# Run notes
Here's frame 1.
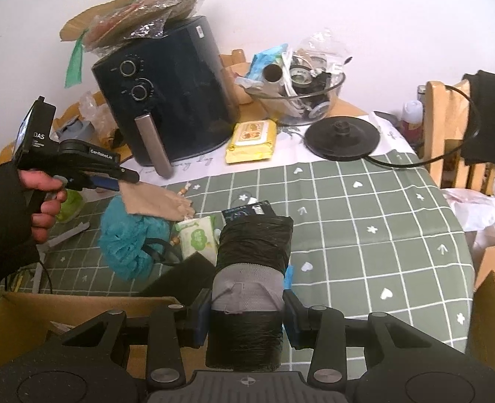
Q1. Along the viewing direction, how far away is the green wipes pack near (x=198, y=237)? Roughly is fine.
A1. Approx. 40cm.

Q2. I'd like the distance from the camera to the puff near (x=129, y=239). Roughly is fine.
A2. Approx. 36cm.

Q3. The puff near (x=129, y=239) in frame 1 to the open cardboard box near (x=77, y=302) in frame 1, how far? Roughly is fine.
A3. Approx. 18cm.

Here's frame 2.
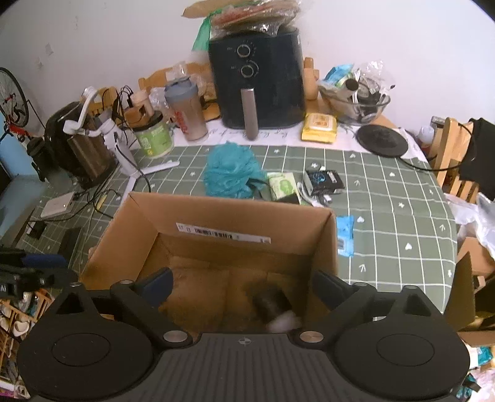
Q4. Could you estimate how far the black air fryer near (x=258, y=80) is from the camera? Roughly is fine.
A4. Approx. 51cm.

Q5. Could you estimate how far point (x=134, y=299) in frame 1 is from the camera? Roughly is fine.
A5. Approx. 18cm.

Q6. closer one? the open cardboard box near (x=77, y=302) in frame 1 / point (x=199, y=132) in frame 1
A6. The open cardboard box near (x=77, y=302) in frame 1.

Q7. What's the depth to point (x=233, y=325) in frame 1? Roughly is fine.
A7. Approx. 11cm.

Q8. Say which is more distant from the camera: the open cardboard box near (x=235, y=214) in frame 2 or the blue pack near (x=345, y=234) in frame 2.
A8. The blue pack.

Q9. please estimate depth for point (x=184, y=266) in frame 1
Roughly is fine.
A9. Approx. 32cm.

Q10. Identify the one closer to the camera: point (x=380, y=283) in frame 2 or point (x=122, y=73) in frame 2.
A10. Point (x=380, y=283) in frame 2.

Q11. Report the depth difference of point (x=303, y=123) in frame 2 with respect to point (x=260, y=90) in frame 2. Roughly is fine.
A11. Approx. 10cm.

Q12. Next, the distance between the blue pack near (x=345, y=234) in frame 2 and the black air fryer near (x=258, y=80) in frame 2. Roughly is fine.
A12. Approx. 41cm.

